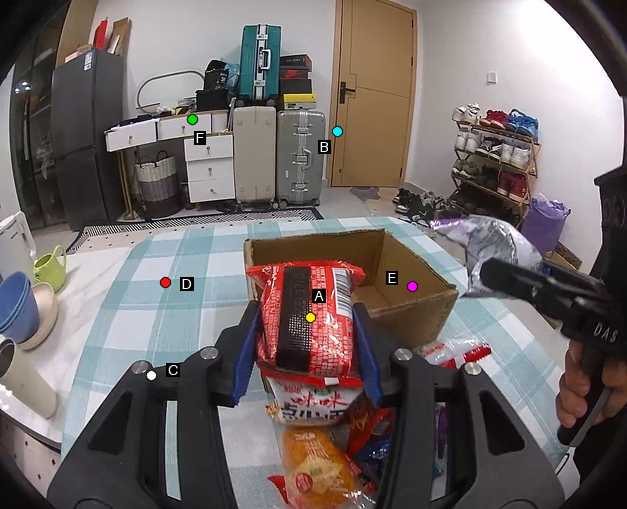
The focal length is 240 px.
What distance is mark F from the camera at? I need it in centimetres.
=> 154.3
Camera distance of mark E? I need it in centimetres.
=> 34.5
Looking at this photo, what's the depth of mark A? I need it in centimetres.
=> 10.5
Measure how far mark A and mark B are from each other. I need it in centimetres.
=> 264.4
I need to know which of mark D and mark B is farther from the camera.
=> mark B
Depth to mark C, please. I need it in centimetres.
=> 6.0
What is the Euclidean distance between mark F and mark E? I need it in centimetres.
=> 191.2
